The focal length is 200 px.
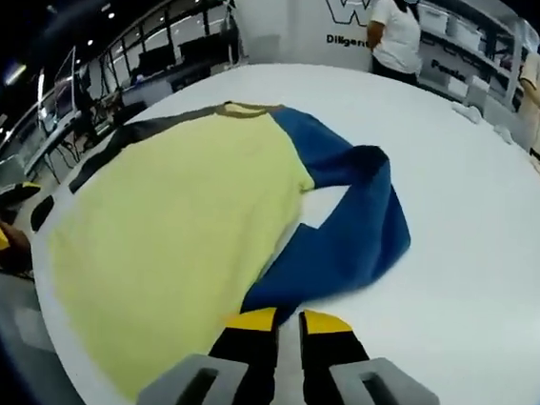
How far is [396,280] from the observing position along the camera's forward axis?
12.1 cm

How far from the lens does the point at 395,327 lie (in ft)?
0.32

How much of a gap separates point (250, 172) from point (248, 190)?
26mm

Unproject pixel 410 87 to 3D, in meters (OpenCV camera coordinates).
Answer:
(0.565, -0.501, 0.587)

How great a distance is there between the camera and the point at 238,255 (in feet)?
0.48

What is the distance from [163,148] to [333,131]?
0.27 m

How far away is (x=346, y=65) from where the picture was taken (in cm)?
189.5

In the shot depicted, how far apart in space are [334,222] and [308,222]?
0.076ft

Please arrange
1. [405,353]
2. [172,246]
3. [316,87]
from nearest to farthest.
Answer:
[405,353]
[172,246]
[316,87]

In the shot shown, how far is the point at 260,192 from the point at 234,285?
91 mm

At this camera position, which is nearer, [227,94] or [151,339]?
[151,339]

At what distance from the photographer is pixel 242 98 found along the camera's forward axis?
43.0 centimetres

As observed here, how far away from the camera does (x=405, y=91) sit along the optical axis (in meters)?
0.52

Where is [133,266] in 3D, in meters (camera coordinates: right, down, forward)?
(-0.126, 0.055, 0.146)

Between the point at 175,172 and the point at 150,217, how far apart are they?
74 millimetres

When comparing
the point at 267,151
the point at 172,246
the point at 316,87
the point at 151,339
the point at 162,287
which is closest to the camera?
the point at 151,339

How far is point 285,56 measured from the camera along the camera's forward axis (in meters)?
1.93

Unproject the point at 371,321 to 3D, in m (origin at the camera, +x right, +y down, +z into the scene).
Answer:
(0.067, 0.079, 0.104)

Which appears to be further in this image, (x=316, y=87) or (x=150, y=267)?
(x=316, y=87)

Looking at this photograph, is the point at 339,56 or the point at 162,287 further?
the point at 339,56

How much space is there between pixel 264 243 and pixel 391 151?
21.9cm

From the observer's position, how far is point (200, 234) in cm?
16.4

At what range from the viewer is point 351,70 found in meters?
0.70
